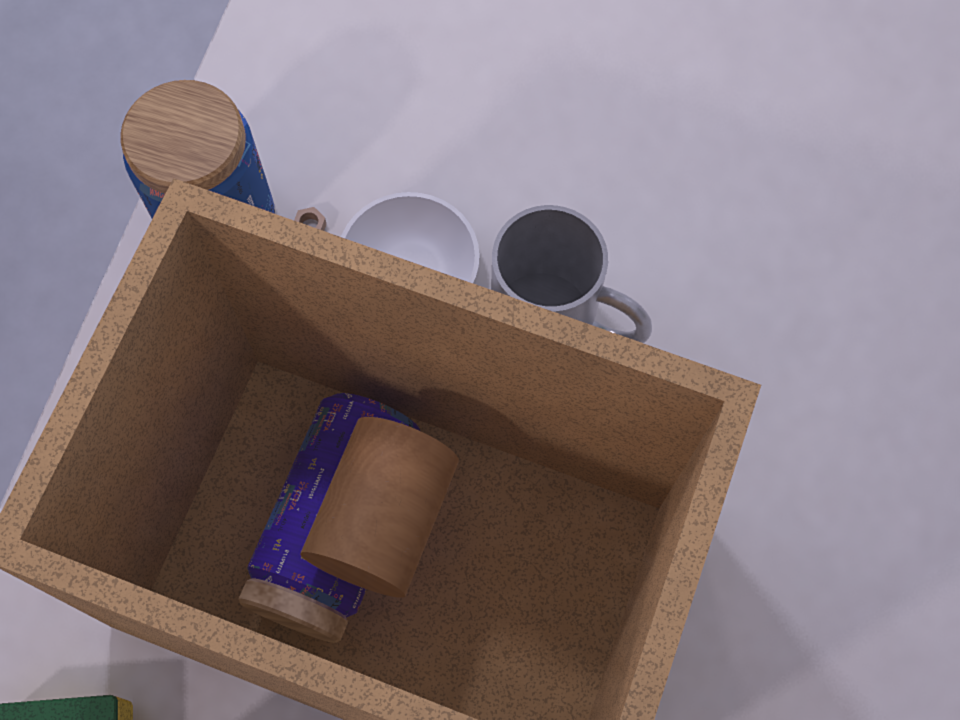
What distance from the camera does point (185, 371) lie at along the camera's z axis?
0.694 metres

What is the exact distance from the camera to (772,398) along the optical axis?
81.7 cm

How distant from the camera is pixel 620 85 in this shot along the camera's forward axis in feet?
2.936

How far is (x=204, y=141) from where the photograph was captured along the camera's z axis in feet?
2.443

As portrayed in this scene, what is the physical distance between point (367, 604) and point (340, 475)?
12.1 centimetres

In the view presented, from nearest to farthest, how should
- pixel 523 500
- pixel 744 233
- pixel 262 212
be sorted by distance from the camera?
1. pixel 262 212
2. pixel 523 500
3. pixel 744 233

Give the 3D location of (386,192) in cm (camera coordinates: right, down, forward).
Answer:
(-6.4, -11.4, 86.5)

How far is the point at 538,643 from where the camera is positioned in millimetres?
761

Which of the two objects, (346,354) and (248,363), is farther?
(248,363)

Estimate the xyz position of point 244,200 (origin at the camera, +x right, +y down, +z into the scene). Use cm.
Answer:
(-14.5, -9.8, 78.1)

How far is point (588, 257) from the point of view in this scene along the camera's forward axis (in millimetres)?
783

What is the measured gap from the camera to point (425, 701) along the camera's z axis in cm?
53.9

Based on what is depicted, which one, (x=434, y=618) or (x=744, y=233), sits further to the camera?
(x=744, y=233)

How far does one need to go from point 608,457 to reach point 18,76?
1.407 meters

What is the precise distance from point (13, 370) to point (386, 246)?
3.301 ft

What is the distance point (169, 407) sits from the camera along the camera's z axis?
2.260ft

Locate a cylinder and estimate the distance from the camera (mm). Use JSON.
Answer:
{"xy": [381, 506], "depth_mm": 665}

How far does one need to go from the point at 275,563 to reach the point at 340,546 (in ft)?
0.228
